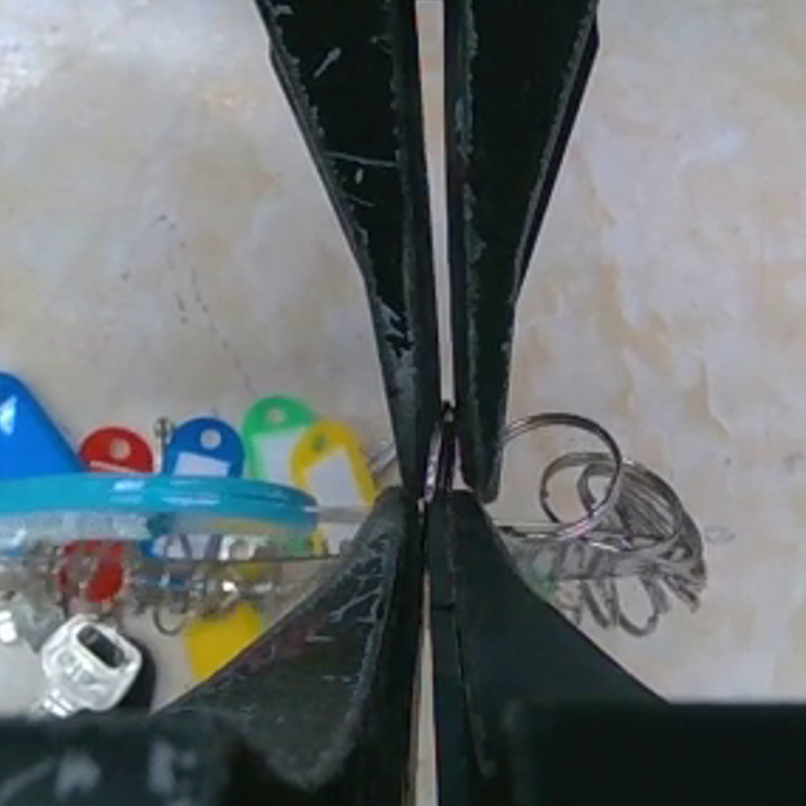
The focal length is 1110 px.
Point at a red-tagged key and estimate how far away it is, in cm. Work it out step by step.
Pixel: (108, 451)
Opposite edges: (80, 451), (154, 451)
Size in the image = 154 − 80 = 74 px
Actual size ≈ 2.0 cm
Distance from the camera = focal length × actual size / size in the image = 1110 × 2.0 / 74 = 30.0 cm
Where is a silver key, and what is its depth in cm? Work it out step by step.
Pixel: (89, 657)
Opposite edges: (43, 665), (139, 670)
Size in the image = √((139 − 43)² + (670 − 665)²) = 96 px
Actual size ≈ 2.5 cm
Distance from the camera = focal length × actual size / size in the image = 1110 × 2.5 / 96 = 28.9 cm
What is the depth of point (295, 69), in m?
0.12
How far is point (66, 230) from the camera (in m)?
0.33
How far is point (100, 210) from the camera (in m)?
0.33
